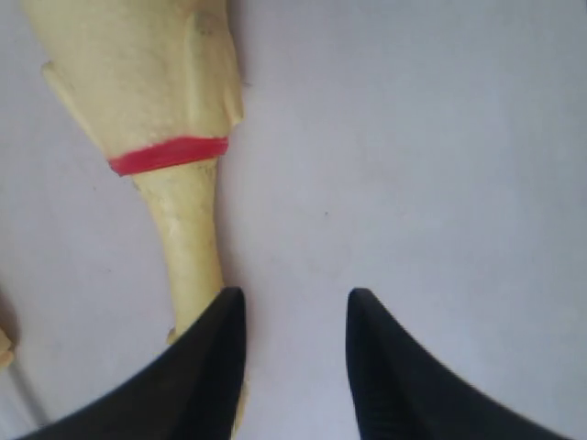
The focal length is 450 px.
<question>Tell me how far into the scene point (310, 171) sits, measured from the camera. [millimetres]</question>
<answer>237</answer>
<question>depth from camera for point (61, 333)
[millimetres]</question>
<answer>275</answer>
<question>What's the camera's distance to point (413, 296), in millimetres?</question>
<answer>236</answer>
<question>Need to know the nearer one: point (356, 45) or point (32, 417).</question>
<answer>point (356, 45)</answer>
